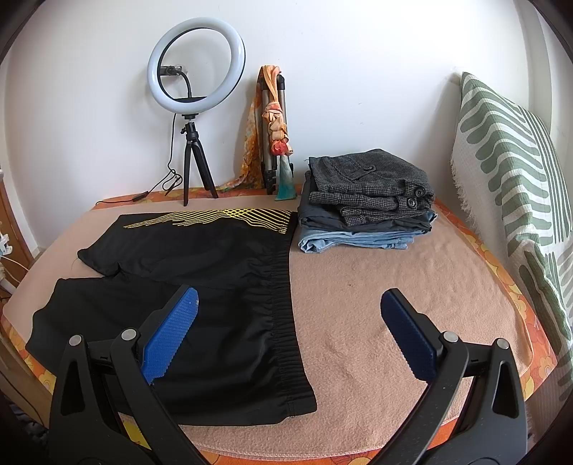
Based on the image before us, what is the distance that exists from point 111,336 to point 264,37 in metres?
0.656

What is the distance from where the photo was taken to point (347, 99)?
1.572 ft

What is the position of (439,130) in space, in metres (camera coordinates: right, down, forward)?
(0.451, -0.286, 0.497)

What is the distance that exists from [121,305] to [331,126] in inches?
22.84

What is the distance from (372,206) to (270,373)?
0.252m

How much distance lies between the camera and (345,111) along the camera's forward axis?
19.52 inches

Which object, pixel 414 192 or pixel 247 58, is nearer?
pixel 414 192

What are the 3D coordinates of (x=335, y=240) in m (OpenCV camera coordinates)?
(0.077, 0.022, 0.346)

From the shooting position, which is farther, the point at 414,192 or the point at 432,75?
the point at 432,75

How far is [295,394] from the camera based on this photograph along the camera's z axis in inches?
5.83

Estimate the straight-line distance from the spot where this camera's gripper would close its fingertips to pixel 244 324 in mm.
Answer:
121

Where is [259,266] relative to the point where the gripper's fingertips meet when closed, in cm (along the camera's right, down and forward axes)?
(-3.8, 1.7, 16.6)

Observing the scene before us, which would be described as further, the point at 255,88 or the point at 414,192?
the point at 255,88

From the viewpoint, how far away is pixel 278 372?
0.176m

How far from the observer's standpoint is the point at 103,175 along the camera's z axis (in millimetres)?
558

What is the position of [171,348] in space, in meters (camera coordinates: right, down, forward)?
(-0.046, 0.049, 0.070)

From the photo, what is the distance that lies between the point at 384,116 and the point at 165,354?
62.9 centimetres

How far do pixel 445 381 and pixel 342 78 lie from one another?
1.934 ft

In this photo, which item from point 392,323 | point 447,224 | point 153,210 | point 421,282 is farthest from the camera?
point 153,210

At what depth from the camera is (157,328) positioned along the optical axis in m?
0.066

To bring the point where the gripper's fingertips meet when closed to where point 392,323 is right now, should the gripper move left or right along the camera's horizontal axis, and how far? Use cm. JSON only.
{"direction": "right", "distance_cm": 4.8}

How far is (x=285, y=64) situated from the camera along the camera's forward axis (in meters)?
0.433

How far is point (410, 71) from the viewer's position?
416 millimetres

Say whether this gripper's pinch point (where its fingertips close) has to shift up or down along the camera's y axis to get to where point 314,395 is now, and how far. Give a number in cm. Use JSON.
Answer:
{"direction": "down", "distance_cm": 12.3}

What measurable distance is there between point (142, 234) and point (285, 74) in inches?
19.26

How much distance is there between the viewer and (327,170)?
1.371 feet

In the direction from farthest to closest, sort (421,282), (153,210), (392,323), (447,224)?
1. (153,210)
2. (447,224)
3. (421,282)
4. (392,323)
